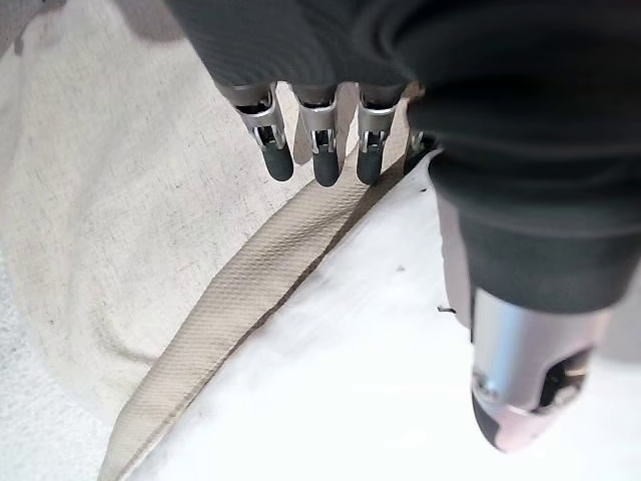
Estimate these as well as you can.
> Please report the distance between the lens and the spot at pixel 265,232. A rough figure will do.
187mm
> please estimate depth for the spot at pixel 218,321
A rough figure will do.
191mm
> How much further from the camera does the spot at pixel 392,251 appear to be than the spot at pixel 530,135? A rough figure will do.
107mm
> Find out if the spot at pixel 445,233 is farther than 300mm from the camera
no
